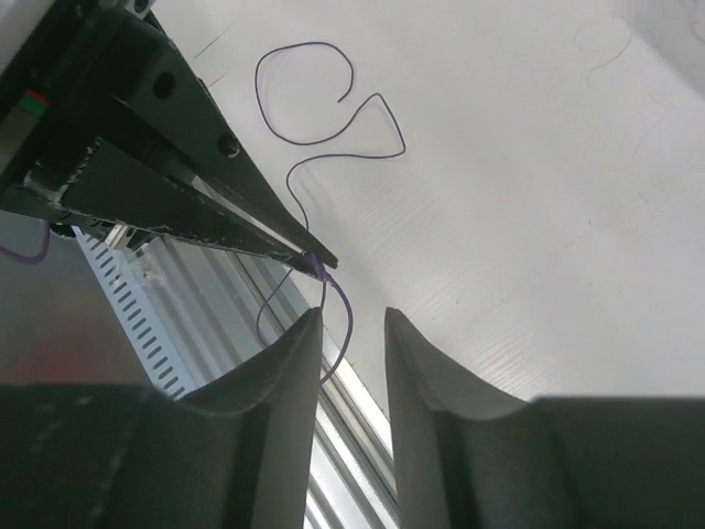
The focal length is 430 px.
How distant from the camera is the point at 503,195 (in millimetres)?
356

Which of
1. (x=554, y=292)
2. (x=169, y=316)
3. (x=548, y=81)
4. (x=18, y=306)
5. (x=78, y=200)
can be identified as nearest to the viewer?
(x=78, y=200)

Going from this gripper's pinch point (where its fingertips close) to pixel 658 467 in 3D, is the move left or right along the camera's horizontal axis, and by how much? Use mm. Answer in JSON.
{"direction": "right", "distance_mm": 23}

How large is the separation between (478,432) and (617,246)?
348 mm

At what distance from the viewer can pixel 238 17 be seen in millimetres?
443

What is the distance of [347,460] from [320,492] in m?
0.04

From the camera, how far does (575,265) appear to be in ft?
1.10

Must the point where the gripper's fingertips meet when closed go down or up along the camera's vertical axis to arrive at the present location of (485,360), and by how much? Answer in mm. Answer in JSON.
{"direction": "down", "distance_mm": 54}

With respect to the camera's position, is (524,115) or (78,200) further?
(524,115)

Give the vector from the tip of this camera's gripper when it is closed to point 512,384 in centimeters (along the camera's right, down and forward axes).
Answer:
(12.5, 7.1, 18.3)

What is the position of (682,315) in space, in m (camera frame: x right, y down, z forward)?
(0.243, 0.034, 0.315)

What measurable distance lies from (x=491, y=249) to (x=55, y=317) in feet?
1.41

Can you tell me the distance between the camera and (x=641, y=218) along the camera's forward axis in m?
0.33

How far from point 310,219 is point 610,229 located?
248 millimetres

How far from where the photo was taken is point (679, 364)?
12.24 inches

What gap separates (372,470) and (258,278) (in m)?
0.19

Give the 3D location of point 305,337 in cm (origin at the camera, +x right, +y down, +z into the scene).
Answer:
(-1.3, 1.8, 11.2)

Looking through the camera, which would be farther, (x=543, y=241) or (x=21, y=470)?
(x=543, y=241)

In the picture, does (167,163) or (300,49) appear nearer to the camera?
(167,163)

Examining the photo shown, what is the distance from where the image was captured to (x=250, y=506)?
6.5 centimetres

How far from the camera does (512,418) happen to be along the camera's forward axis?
40 mm

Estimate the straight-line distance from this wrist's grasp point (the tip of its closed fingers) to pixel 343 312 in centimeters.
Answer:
22.2

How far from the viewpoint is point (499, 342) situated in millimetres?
340

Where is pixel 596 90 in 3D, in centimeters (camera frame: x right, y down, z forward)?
(20.0, -14.8, 35.1)

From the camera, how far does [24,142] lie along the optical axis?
10.7 centimetres

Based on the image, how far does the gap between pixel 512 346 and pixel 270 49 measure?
1.187 ft

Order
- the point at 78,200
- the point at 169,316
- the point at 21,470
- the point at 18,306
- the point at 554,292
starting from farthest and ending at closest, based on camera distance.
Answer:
the point at 18,306
the point at 169,316
the point at 554,292
the point at 78,200
the point at 21,470
